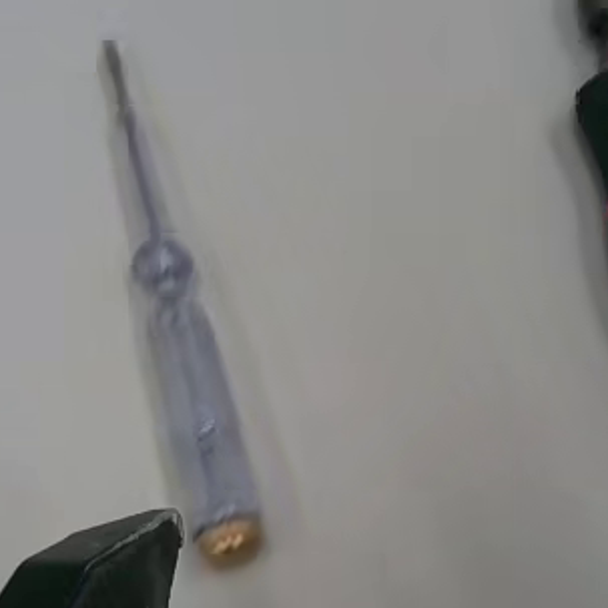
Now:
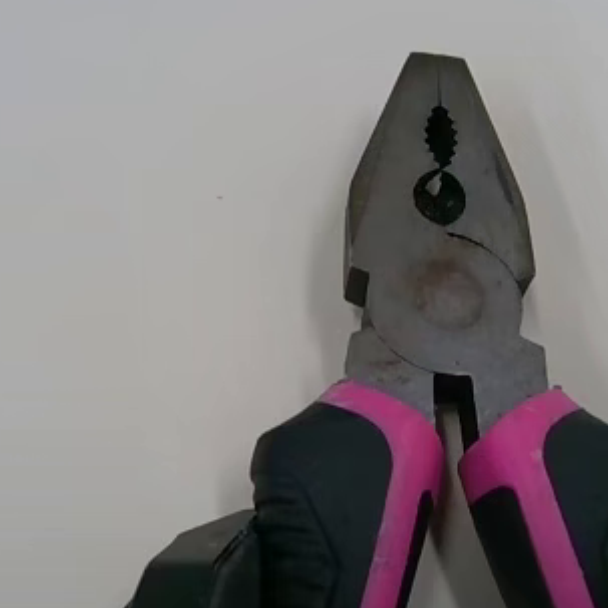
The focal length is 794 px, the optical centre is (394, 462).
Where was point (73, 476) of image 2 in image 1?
[513, 98]
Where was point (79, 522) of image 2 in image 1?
[527, 117]
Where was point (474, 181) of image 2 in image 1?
out of view
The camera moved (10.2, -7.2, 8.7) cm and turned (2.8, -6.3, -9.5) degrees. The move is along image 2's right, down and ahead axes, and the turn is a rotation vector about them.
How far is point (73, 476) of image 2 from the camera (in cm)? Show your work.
Same point in image 1: (513, 98)
Lens distortion: small
Corrected for the turn = (513, 98) rotated by (-2.8, 6.3, 9.5) degrees = (657, 167)
Parallax in x = 657 - 73 = 584 px
Pixels from centre = 657 - 394 = 263 px
Depth = (focal length × move right - pixels from centre × move ahead) / parallax = (794 × 10.2 - 263 × 8.7) / 584 = (8098.8 - 2288.1) / 584 = 5810.7 / 584 = 9.9 cm
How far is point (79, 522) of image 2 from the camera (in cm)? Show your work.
Same point in image 1: (527, 117)
Lens distortion: small
Corrected for the turn = (527, 117) rotated by (-2.8, 6.3, 9.5) degrees = (668, 187)
Parallax in x = 668 - 79 = 589 px
Pixels from centre = 668 - 394 = 274 px
Depth = (focal length × move right - pixels from centre × move ahead) / parallax = (794 × 10.2 - 274 × 8.7) / 589 = (8098.8 - 2383.8) / 589 = 5715 / 589 = 9.7 cm
